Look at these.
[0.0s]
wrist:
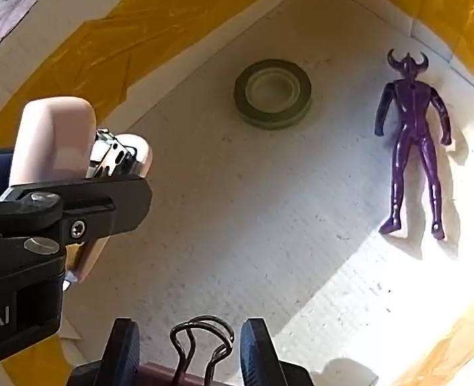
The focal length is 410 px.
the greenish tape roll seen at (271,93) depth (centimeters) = 25.5
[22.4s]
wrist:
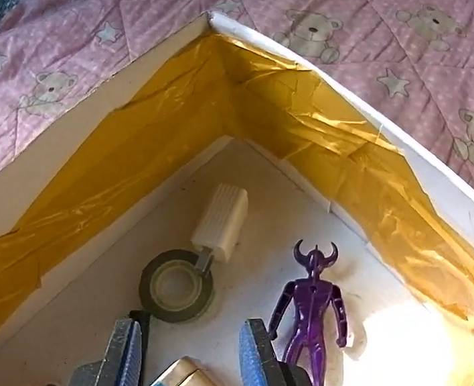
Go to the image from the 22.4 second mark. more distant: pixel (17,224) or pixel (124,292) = pixel (124,292)
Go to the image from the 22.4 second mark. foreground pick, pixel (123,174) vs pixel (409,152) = pixel (409,152)
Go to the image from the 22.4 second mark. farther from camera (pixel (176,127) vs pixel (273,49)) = pixel (176,127)
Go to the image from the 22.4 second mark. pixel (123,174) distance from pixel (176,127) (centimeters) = 4.5
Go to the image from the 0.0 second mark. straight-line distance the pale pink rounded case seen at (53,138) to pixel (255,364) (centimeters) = 8.4
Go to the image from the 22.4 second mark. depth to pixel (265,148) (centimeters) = 29.1
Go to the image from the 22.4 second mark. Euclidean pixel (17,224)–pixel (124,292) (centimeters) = 9.3
